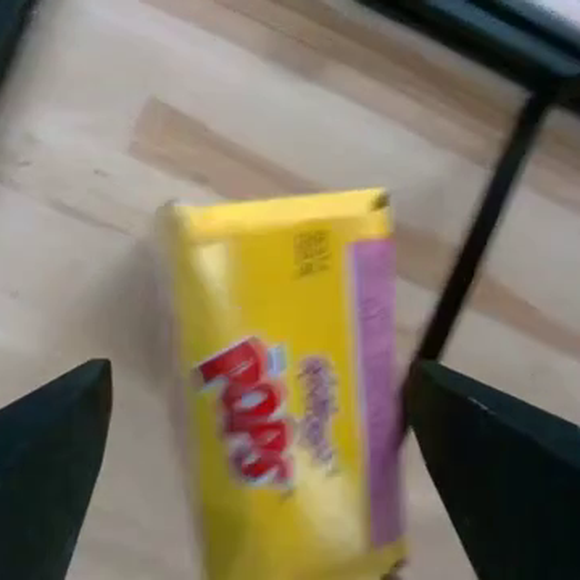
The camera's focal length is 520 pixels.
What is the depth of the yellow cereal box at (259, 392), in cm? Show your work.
Physical size ≈ 3.7 cm
Endpoints: (185, 398), (392, 382)
Size in pixels = √((392 − 185)² + (398 − 382)²) = 208 px
Distance = focal length × physical size ÷ size in pixels = 520 × 3.7 ÷ 208 = 9.2 cm
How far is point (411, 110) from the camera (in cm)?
21.9
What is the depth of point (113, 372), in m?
0.215
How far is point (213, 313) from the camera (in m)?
0.089
